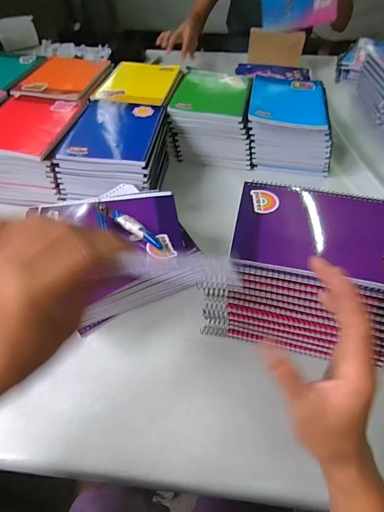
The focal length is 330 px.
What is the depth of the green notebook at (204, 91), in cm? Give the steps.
Opposite edges: (173, 93), (247, 104)
Physical span: about 15.6 cm
Span in pixels = sqrt((247 - 173)^2 + (104 - 93)^2) = 75 px
Depth = focal length * physical span / span in pixels = 330 * 15.6 / 75 = 68.6 cm
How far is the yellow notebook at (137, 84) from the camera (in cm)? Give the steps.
Opposite edges: (91, 99), (182, 70)
Physical span: about 20.7 cm
Span in pixels = sqrt((182 - 91)^2 + (99 - 70)^2) = 96 px
Depth = focal length * physical span / span in pixels = 330 * 20.7 / 96 = 71.2 cm
